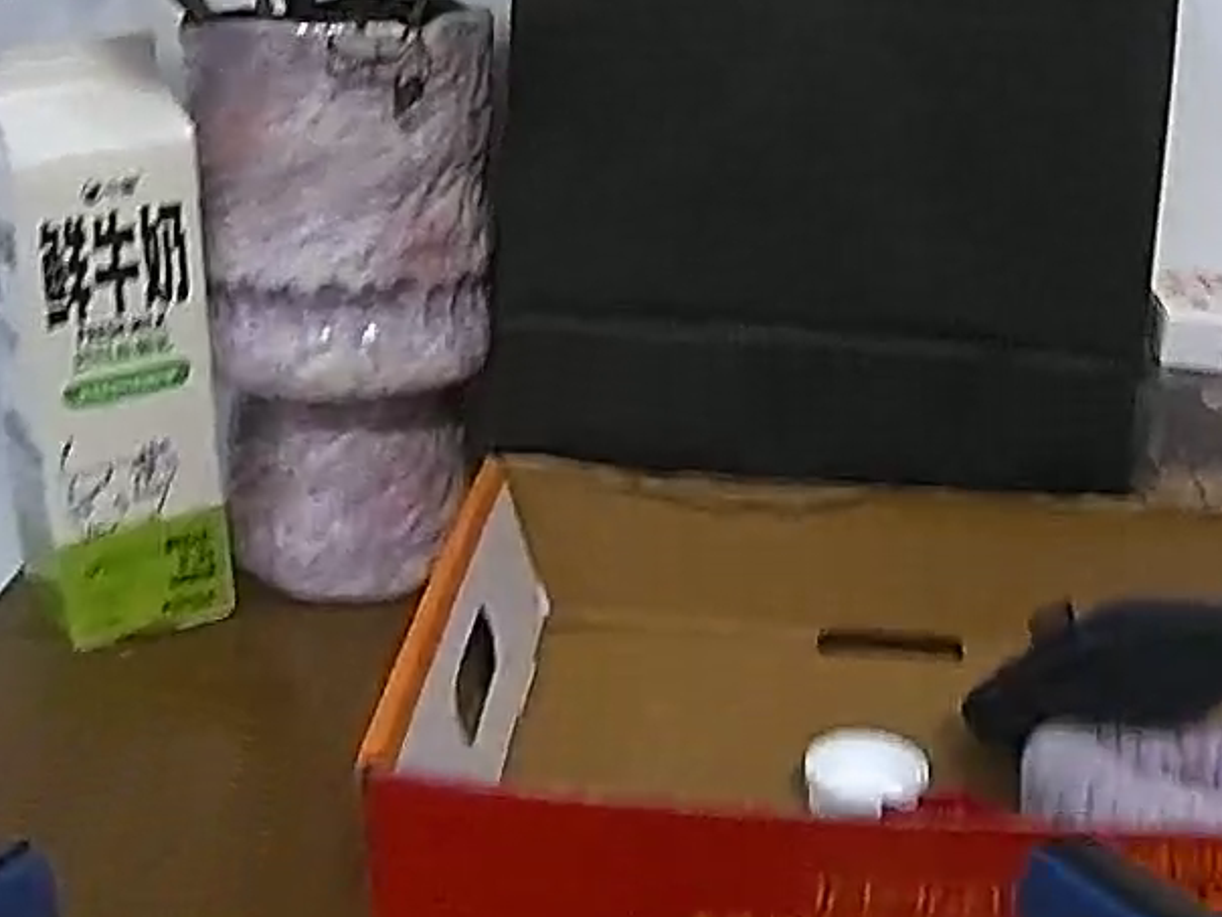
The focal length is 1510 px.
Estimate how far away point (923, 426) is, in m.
0.58
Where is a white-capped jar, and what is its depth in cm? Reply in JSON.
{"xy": [862, 772], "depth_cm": 48.7}
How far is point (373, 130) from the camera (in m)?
0.55
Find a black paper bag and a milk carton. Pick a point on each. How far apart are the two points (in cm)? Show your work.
Black paper bag: at (842, 144), depth ≈ 54.6 cm
Milk carton: at (114, 367), depth ≈ 55.4 cm
Offset in the image plane ≈ 28.5 cm
Depth offset = 55.4 − 54.6 = 0.8 cm
Distance = √(offset in the image plane² + depth offset²) = √(28.5² + 0.8²) = 28.5 cm
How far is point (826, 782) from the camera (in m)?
0.48
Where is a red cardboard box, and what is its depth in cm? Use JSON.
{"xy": [650, 913], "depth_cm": 38.9}
